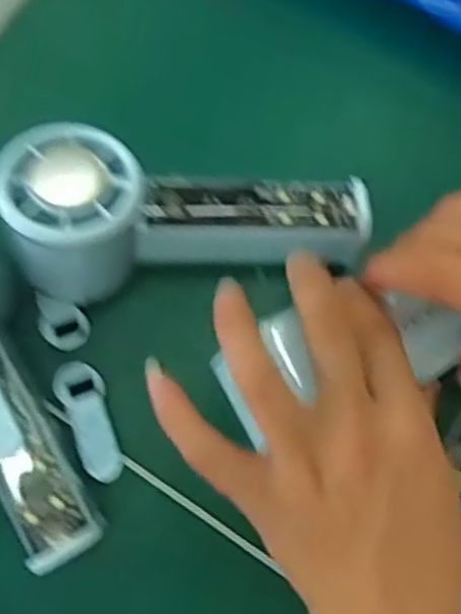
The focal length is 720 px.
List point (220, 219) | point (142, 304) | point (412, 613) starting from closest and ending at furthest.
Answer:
point (412, 613), point (220, 219), point (142, 304)

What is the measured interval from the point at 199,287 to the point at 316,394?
0.11 m

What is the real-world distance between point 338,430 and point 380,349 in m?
0.04

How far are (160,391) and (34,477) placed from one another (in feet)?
0.22

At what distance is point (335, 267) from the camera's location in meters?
0.34

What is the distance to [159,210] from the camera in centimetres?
30.1

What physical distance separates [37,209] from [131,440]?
0.11 m

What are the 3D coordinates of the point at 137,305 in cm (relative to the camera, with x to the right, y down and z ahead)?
(-4.4, -0.1, 34.3)

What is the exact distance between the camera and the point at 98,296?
12.83 inches

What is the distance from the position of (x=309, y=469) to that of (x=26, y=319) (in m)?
0.15

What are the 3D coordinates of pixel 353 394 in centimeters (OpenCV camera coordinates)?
(4.4, 3.1, 26.1)

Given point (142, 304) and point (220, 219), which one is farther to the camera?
point (142, 304)

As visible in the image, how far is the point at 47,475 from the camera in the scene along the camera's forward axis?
0.29m

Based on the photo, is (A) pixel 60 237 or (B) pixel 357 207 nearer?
(A) pixel 60 237

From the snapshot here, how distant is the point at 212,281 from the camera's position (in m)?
0.35

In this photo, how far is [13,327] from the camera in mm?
334

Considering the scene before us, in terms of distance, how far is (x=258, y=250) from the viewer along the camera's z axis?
319mm

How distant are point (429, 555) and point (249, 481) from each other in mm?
69

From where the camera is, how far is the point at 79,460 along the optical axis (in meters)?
0.32

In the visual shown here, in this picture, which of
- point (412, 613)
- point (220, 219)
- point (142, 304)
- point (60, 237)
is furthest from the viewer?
point (142, 304)

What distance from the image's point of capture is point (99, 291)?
0.33 m

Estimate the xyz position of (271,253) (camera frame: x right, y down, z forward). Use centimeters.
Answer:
(1.8, -2.4, 32.0)

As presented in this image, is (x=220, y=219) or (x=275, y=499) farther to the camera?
(x=220, y=219)
